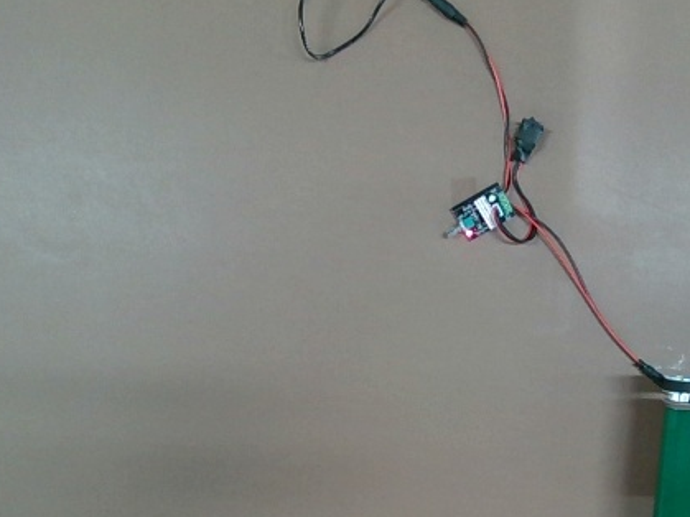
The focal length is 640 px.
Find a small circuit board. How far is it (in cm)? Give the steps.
Location: (480, 214)
Edges: (447, 233), (508, 198)
Size in the image = sqrt((508 - 447)^2 + (233 - 198)^2) = 70 px
Real size: about 6.5 cm
Distance = focal length * real size / size in the image = 640 * 6.5 / 70 = 59.4 cm
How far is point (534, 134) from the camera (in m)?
0.578
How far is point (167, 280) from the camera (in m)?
0.603
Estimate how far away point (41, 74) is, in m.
0.585
